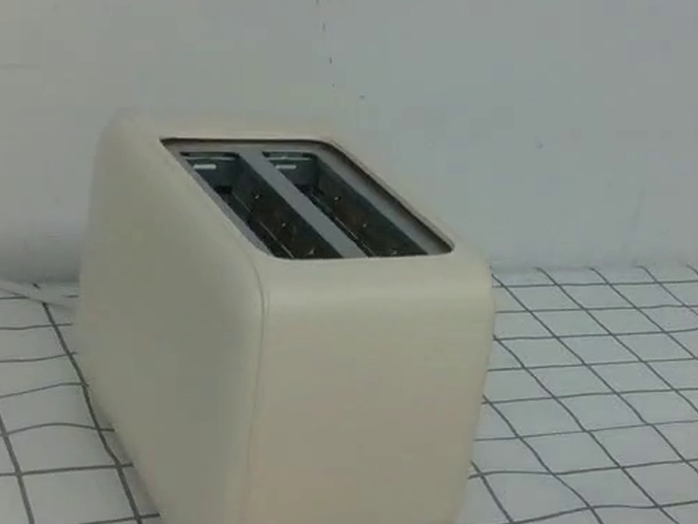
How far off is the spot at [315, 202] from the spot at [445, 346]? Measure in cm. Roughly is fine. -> 13 centimeters
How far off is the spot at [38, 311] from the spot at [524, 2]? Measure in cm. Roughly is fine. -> 39 centimeters
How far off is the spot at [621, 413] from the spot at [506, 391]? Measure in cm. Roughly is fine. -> 8 centimeters
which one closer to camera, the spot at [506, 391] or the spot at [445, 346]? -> The spot at [445, 346]
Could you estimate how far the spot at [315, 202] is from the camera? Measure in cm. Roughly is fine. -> 64 centimeters
